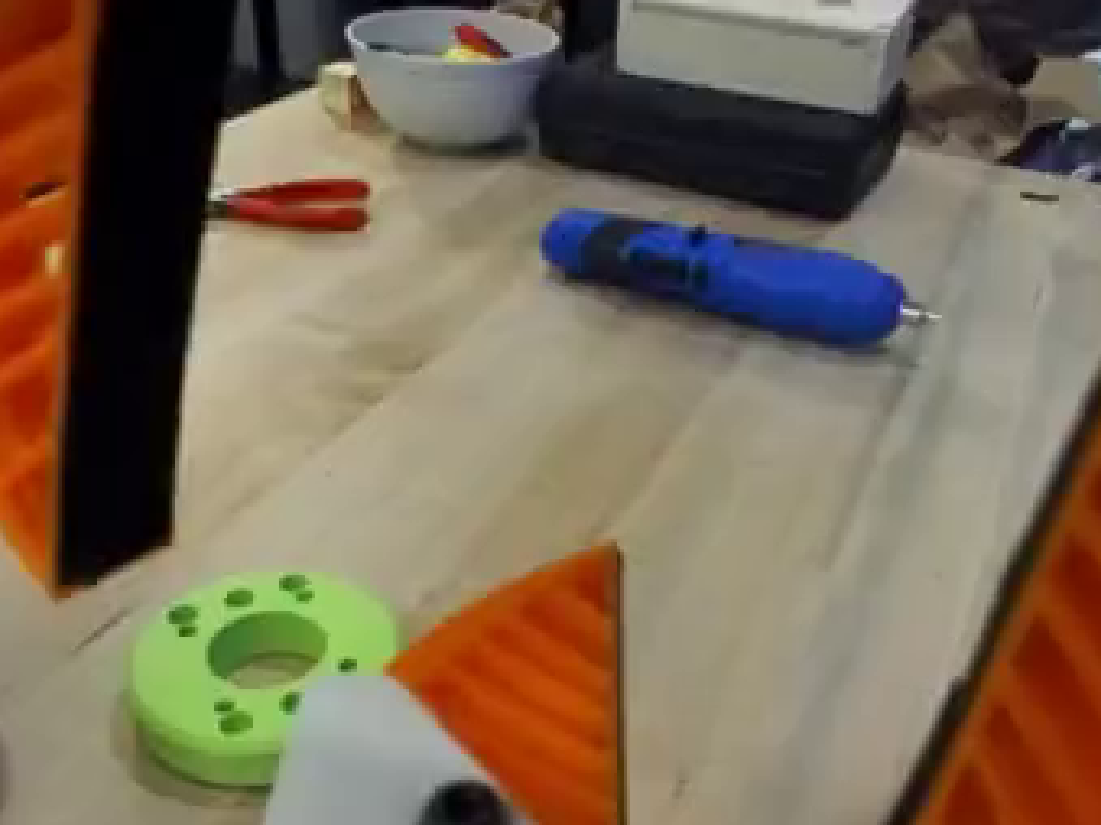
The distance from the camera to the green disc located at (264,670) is 404 mm.
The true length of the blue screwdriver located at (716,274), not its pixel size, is 213 mm.
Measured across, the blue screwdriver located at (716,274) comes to 45 mm.
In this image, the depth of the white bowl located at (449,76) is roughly 801 mm.
